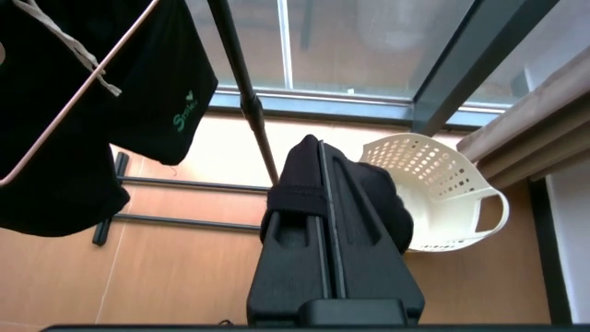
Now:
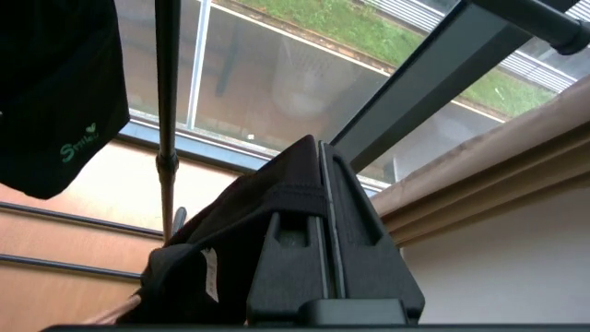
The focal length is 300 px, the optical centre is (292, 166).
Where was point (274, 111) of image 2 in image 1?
[363, 51]
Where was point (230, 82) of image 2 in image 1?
[312, 32]
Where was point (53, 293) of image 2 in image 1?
[204, 246]
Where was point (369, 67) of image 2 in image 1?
out of view
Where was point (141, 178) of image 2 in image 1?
[251, 144]
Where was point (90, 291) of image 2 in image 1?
[229, 243]
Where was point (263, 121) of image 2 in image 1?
[354, 65]
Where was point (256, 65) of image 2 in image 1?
[335, 4]
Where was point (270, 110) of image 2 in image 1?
[359, 51]
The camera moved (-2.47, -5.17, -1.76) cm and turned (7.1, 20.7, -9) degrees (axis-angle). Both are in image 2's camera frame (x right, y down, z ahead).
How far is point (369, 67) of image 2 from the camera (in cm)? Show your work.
Same point in image 1: out of view, so can't triangulate
Estimated depth ≈ 93.4 cm
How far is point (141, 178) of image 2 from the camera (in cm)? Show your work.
Same point in image 1: (251, 144)
Lens distortion: small
Corrected for the turn = (251, 144) rotated by (-7.1, -20.7, 9) degrees = (132, 165)
Shift in y = 165 - 178 = -13 px
Pixels from centre = 165 - 166 = -1 px
Depth = (focal length · move down - pixels from centre · move ahead) / shift = (300 · (-5.17) - (-1) · (-1.76)) / (-13) = (-1551 - 1.76) / (-13) = -1552.76 / (-13) = 119.4 cm
